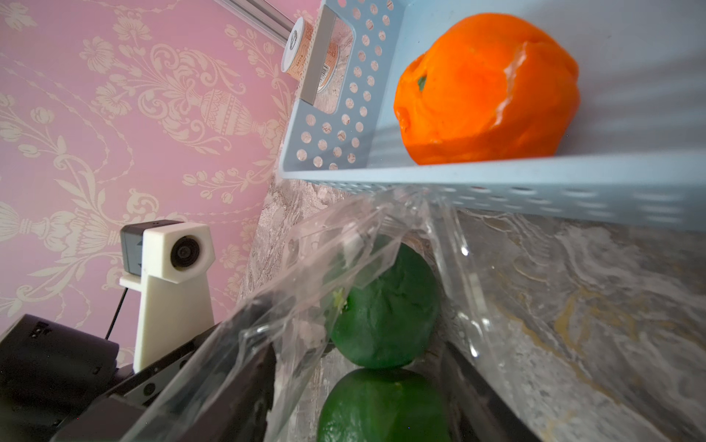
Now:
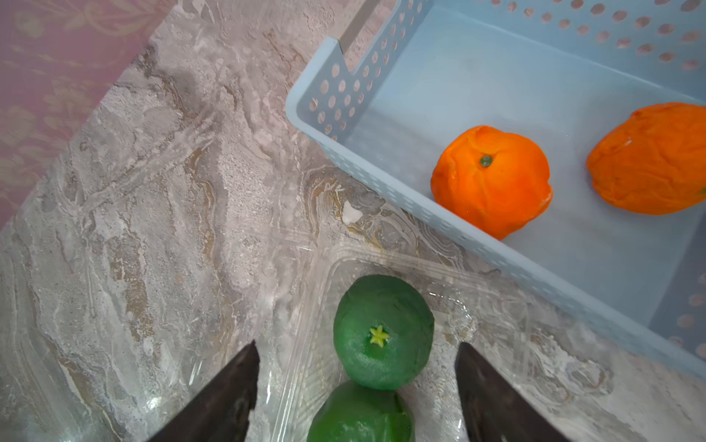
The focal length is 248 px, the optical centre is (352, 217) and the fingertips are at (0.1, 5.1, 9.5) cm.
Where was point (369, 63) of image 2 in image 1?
[350, 95]
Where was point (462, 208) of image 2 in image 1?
[425, 155]
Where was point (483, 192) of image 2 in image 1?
[429, 119]
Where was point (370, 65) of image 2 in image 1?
[351, 96]
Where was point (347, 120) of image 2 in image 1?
[354, 152]
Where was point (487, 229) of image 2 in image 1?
[456, 159]
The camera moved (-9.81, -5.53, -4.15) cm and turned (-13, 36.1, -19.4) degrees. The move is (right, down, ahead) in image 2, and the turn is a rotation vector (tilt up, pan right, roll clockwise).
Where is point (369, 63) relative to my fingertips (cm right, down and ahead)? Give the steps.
Match in image 1: (350, 95)
Lens distortion: small
Corrected for the turn = (350, 95) rotated by (13, -36.1, 19.4) degrees = (231, -42)
Disparity in x = 231 - 369 = -138 px
Pixels from centre = 231 - 352 = -121 px
Depth = (focal length × move right - pixels from centre × move ahead) / disparity = (248 × (-9.81) - (-121) × (-4.15)) / (-138) = (-2432.88 - 502.15) / (-138) = -2935.03 / (-138) = 21.3 cm
Right of the camera ≈ 1.5 cm
Down from the camera ≈ -12.3 cm
Offset = (right, down, depth) - fingertips = (1.5, -12.3, 21.3) - (0.1, 5.1, 9.5) = (1.4, -17.4, 11.8) cm
If I closed now, would that point be between the fingertips? no
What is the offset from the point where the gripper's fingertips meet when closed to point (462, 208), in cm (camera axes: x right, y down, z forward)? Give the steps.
Match in image 1: (425, 155)
Lens distortion: small
Corrected for the turn = (425, 155) rotated by (13, -36.1, 19.4) degrees = (294, 94)
Disparity in x = 294 - 462 = -168 px
Pixels from centre = 294 - 352 = -58 px
Depth = (focal length × move right - pixels from centre × move ahead) / disparity = (248 × (-9.81) - (-58) × (-4.15)) / (-168) = (-2432.88 - 240.7) / (-168) = -2673.58 / (-168) = 15.9 cm
Right of the camera = (x - centre x) × depth / focal length = (462 - 352) × 15.9 / 248 = 7.1 cm
Down from the camera = (y - centre y) × depth / focal length = (208 - 217) × 15.9 / 248 = -0.6 cm
Offset = (right, down, depth) - fingertips = (7.1, -0.6, 15.9) - (0.1, 5.1, 9.5) = (7.0, -5.7, 6.4) cm
If I closed now, would that point be between the fingertips? no
